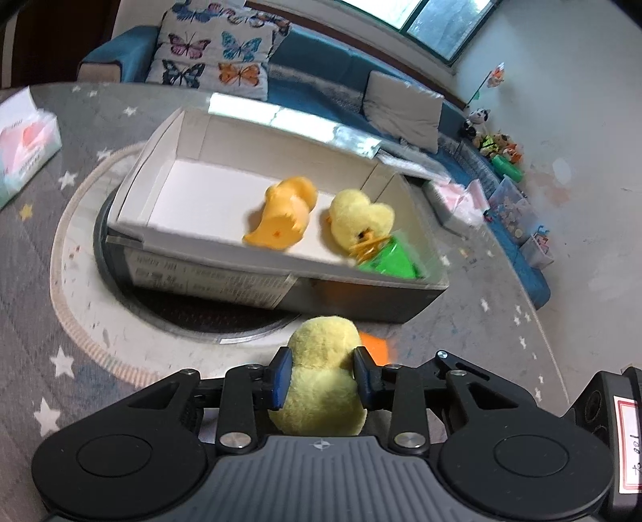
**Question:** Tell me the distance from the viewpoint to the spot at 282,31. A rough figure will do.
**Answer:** Maybe 114 cm.

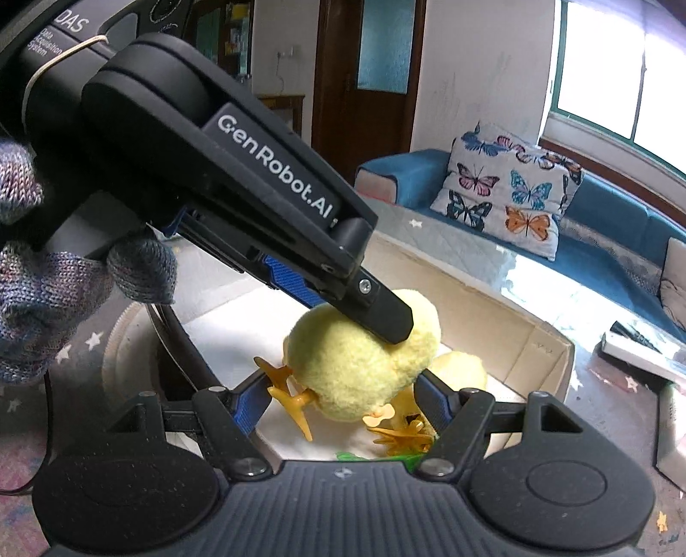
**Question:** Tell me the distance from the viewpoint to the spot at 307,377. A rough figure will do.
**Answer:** Maybe 12 cm.

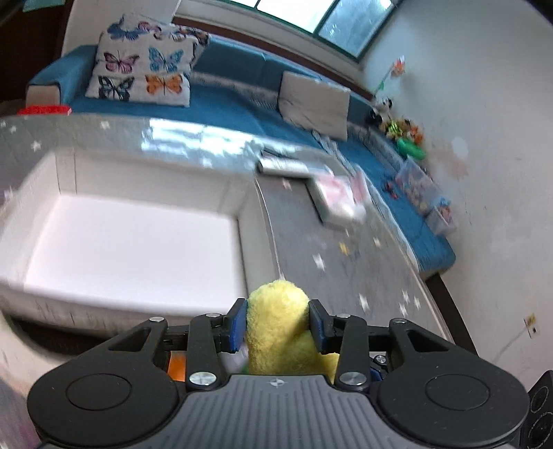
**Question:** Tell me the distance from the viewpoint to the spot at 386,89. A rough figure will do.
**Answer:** Maybe 209 cm.

